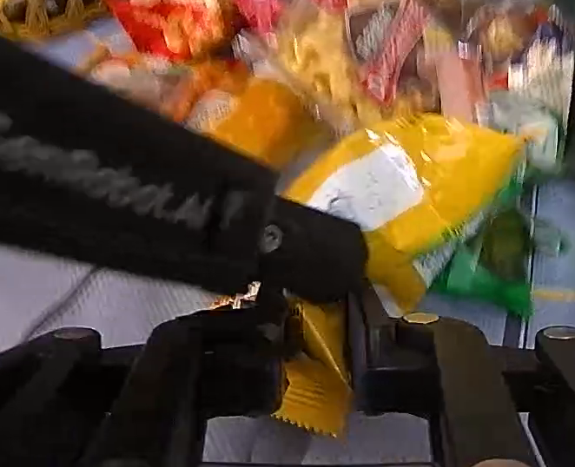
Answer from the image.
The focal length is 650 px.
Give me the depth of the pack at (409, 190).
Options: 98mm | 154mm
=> 154mm
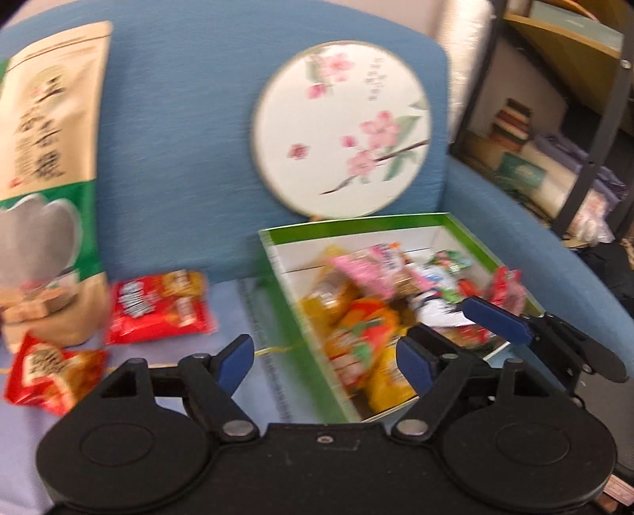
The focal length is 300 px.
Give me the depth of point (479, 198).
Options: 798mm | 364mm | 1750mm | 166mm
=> 364mm
